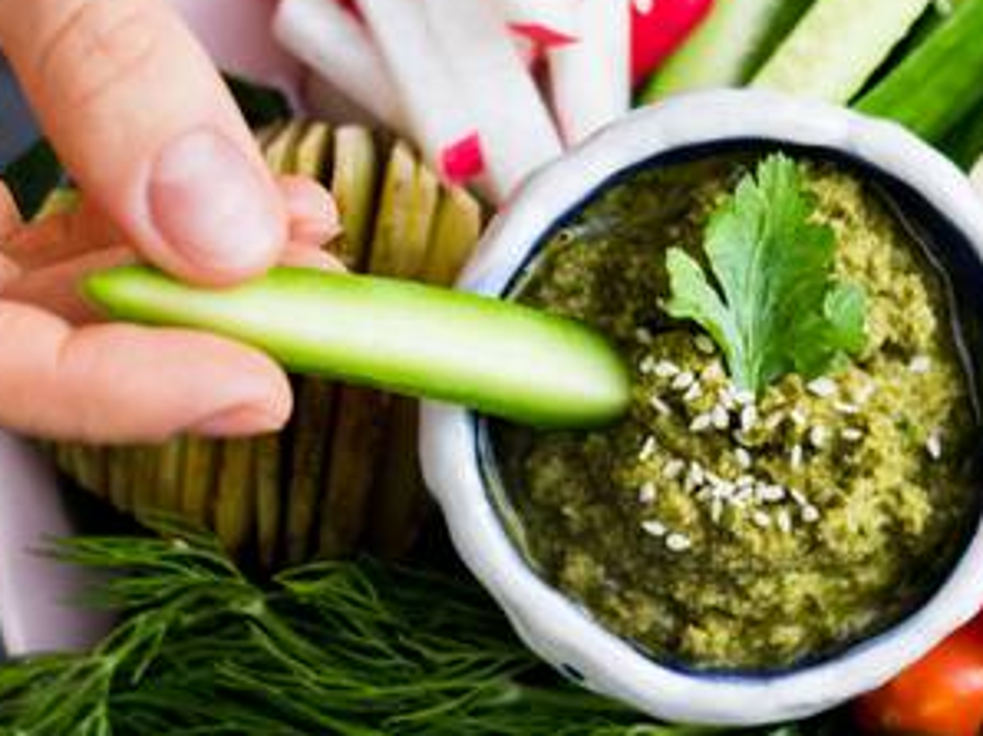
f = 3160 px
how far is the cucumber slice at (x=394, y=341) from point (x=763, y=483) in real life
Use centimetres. Roughly 5.7 centimetres.
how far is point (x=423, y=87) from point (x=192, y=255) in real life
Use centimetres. Roughly 10.6 centimetres.
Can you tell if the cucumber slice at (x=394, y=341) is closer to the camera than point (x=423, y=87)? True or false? True.
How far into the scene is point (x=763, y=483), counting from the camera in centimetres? Roughly 41.7 centimetres.
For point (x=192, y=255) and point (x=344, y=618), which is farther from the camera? Point (x=344, y=618).
